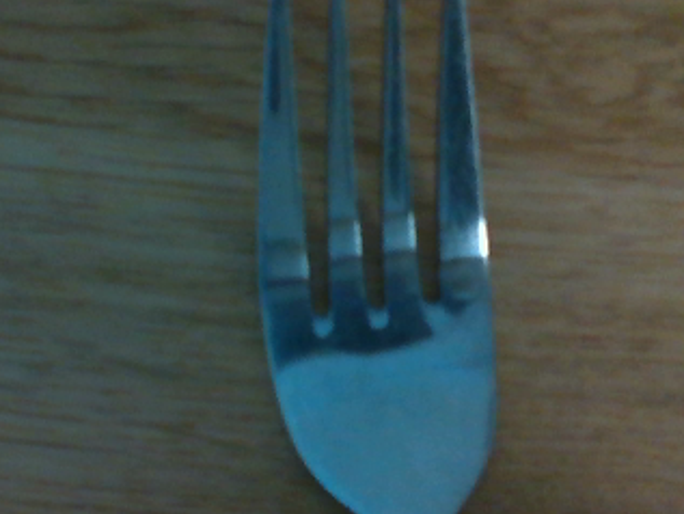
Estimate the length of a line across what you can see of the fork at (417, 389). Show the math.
Real span ≈ 2.6 cm
Edge pixels: (280, 398), (495, 384)
Span in the image = √((495 − 280)² + (398 − 384)²) = 215 px
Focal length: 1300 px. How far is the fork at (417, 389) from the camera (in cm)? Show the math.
Depth = focal length × real span ÷ span in the image = 1300 × 2.6 ÷ 215 = 15.7 cm
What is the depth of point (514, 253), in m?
0.162
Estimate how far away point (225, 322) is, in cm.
15.9
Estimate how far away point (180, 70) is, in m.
0.164
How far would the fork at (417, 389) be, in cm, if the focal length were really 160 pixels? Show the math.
Depth = focal length × real span ÷ span in the image = 160 × 2.6 ÷ 215 = 1.9 cm
